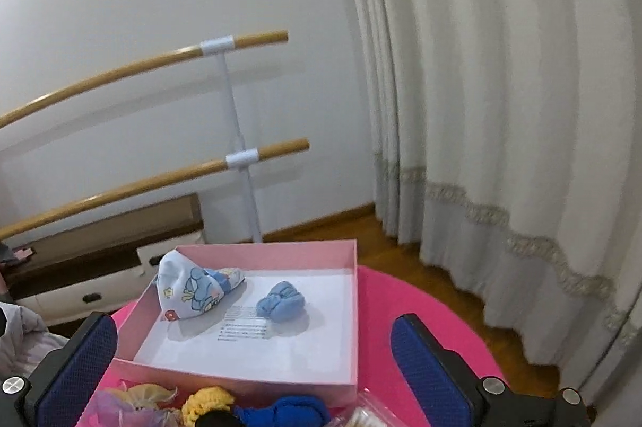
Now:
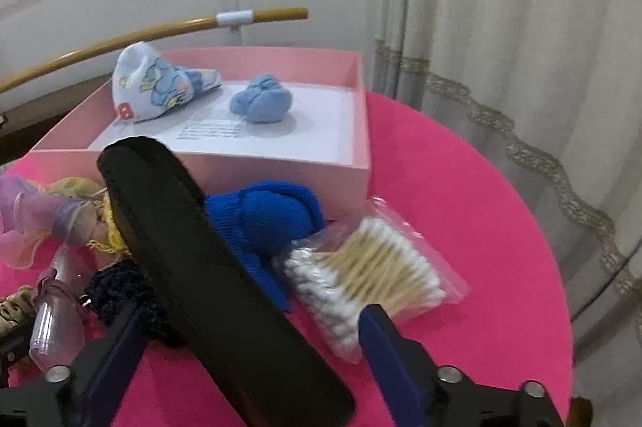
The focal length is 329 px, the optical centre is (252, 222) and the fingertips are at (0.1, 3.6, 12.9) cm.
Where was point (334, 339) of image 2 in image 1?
out of view
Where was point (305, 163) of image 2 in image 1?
[315, 384]
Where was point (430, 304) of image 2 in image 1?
out of view
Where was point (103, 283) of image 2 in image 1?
out of view
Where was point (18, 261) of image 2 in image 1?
out of view
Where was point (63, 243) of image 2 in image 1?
out of view
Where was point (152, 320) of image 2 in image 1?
out of view
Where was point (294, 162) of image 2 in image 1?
[308, 384]
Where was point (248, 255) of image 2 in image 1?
out of view
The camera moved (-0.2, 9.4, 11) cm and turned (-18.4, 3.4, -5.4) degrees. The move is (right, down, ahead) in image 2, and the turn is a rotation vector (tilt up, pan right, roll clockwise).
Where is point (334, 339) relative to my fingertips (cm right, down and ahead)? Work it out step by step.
Same point in image 1: out of view, so can't triangulate
Depth: about 15.0 cm
Right of the camera: about 4.0 cm
Down from the camera: about 5.8 cm
Offset = (right, down, depth) - fingertips = (4.0, 5.8, 15.0) - (0.1, 3.6, 12.9) = (3.9, 2.2, 2.1) cm
Between the fingers? no
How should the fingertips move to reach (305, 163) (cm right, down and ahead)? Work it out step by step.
Same point in image 1: (315, 384)
Lens distortion: too large to triangulate
Depth: about 19.2 cm
Right of the camera = (x - centre x) * depth / focal length = (305 - 252) * 19.2 / 329 = 3.1 cm
Down from the camera = (y - centre y) * depth / focal length = (163 - 222) * 19.2 / 329 = -3.4 cm
Offset = (right, down, depth) - fingertips = (3.1, -3.4, 19.2) - (0.1, 3.6, 12.9) = (3.0, -7.0, 6.3) cm
Between the fingers? no
